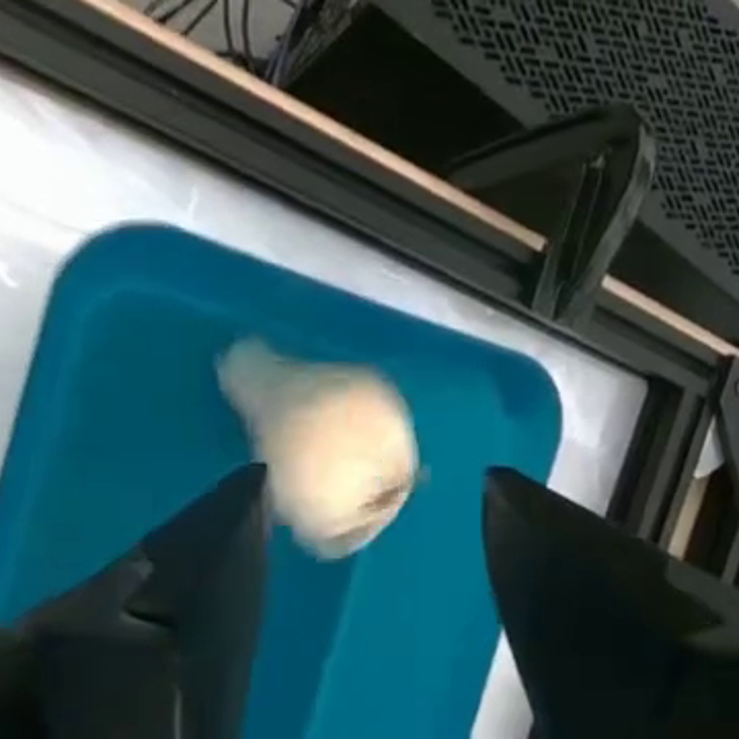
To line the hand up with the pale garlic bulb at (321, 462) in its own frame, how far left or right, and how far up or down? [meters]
Left by 0.010 meters, then down by 0.026 meters
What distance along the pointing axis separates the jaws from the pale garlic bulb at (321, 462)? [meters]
0.055 meters
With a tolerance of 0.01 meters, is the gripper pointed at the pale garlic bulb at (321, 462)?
No
